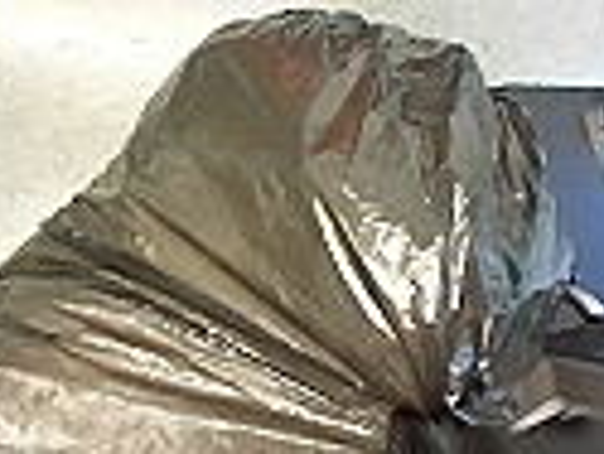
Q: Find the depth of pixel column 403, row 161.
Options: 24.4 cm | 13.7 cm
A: 13.7 cm
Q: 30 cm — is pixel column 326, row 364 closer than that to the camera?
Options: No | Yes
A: Yes
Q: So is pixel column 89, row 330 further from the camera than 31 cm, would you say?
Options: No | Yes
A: No
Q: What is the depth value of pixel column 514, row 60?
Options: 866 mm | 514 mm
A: 866 mm
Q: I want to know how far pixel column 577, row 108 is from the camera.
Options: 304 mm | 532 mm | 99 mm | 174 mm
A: 532 mm
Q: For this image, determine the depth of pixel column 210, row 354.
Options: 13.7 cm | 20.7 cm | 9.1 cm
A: 13.7 cm
